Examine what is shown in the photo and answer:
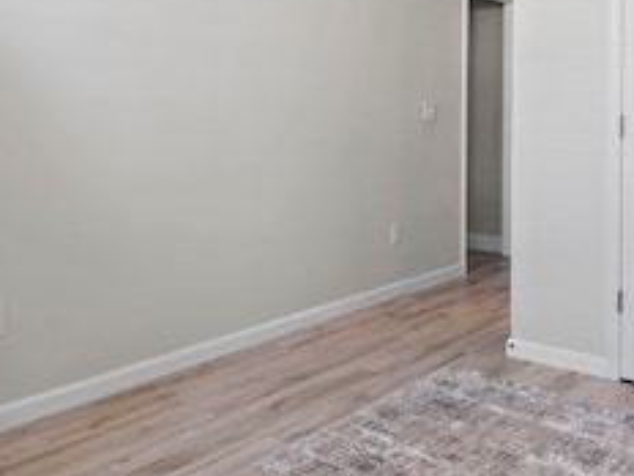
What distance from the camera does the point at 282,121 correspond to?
3.45 meters

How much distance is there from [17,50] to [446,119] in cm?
271

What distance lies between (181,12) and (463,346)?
1.95 m

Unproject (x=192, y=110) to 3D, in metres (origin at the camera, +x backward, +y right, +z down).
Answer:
(-3.06, -0.52, -0.56)

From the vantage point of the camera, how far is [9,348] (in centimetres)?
262

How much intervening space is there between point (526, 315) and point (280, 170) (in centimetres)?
132

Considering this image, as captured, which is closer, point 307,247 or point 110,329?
point 110,329

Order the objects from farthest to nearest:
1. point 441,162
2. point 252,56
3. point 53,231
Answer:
point 441,162 > point 252,56 > point 53,231

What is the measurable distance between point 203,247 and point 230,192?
275 millimetres

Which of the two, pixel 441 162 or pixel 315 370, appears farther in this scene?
pixel 441 162

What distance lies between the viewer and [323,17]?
356 centimetres

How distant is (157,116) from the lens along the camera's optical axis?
2.94 meters

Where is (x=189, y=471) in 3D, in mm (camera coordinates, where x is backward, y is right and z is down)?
(-2303, -369, 679)

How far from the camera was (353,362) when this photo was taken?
10.5ft

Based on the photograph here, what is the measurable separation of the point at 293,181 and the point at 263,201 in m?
0.21

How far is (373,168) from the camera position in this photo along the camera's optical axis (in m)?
3.98

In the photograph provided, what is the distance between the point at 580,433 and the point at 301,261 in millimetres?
1639

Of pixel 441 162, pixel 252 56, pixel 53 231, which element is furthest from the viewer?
pixel 441 162

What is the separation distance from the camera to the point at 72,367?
9.21 ft

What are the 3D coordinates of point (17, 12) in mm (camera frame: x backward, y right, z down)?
(-2470, -1016, -787)

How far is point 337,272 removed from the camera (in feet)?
12.7

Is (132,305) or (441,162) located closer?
(132,305)

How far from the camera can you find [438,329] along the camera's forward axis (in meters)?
3.65
